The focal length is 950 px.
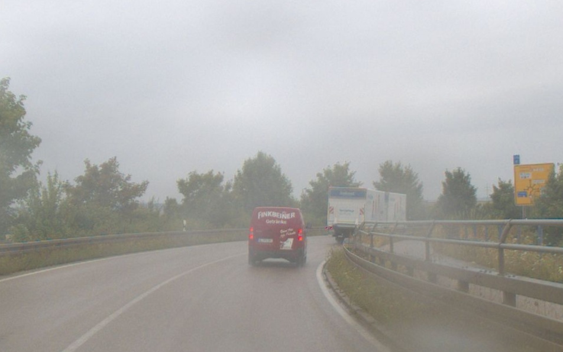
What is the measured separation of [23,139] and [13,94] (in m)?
2.47

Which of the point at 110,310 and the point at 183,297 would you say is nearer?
the point at 110,310

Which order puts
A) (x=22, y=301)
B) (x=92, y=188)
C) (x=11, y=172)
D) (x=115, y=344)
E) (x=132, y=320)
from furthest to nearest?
1. (x=92, y=188)
2. (x=11, y=172)
3. (x=22, y=301)
4. (x=132, y=320)
5. (x=115, y=344)

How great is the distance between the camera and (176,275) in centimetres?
2506

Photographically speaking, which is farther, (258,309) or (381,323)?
(258,309)

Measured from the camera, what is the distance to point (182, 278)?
2410 cm

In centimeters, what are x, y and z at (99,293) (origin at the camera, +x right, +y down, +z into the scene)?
(-362, 223, 1870)

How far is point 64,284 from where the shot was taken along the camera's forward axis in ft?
67.6

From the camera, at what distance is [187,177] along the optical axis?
68.3 m

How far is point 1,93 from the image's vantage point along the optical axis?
33.2 meters

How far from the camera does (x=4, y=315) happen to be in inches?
559

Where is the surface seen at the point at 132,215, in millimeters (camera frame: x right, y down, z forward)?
(-7876, 1987, 50166)

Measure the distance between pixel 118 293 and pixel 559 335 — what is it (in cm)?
1179

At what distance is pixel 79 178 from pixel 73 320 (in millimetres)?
38053

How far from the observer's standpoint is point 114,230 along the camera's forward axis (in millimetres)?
46343

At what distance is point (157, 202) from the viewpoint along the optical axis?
213 ft

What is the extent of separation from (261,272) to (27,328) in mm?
15530

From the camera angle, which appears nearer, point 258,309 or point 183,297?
point 258,309

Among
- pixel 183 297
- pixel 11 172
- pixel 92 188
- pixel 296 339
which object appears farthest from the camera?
pixel 92 188

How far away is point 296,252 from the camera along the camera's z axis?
101 ft

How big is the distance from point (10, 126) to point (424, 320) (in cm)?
2187

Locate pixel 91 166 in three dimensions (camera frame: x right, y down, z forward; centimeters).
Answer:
(-1021, -50, 5090)

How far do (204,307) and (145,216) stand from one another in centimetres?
4328
